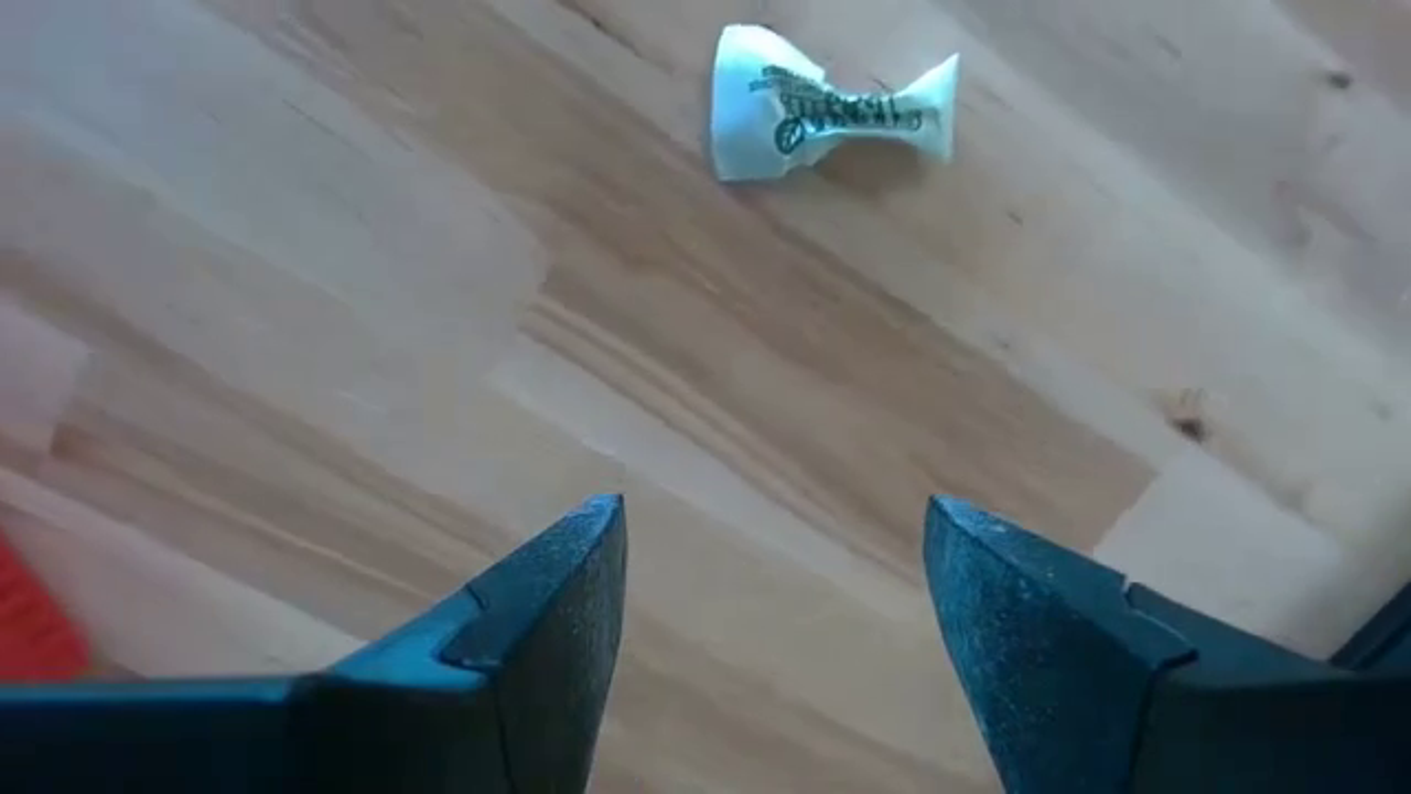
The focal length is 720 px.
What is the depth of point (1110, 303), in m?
0.186
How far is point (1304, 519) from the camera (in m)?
0.207
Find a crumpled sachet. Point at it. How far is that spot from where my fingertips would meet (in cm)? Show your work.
Where the fingertips would meet: at (785, 523), depth ≈ 10.9 cm
Crumpled sachet: at (834, 106), depth ≈ 15.9 cm
Forward = object depth − fingertip depth = 15.9 − 10.9 = 5.0 cm
Right of the fingertips ≈ 1.6 cm
Down from the fingertips ≈ -8.4 cm
Straight-line distance = √(forward² + right² + down²) = √(5.0² + 1.6² + (-8.4)²) = 9.9 cm
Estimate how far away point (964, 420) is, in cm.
19.5
